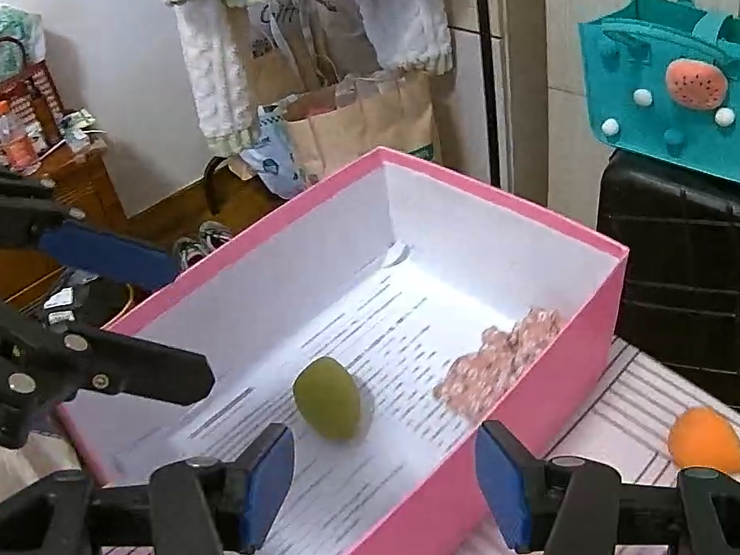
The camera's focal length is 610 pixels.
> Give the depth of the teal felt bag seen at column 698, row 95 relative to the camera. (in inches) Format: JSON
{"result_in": 26}
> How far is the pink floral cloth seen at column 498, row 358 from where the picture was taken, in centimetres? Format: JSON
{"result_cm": 37}
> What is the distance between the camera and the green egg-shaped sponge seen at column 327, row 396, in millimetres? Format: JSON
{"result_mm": 389}
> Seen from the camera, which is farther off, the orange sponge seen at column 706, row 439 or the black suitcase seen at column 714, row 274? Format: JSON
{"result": "black suitcase"}
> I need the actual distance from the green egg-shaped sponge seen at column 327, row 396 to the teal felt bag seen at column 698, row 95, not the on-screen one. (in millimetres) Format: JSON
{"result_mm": 613}
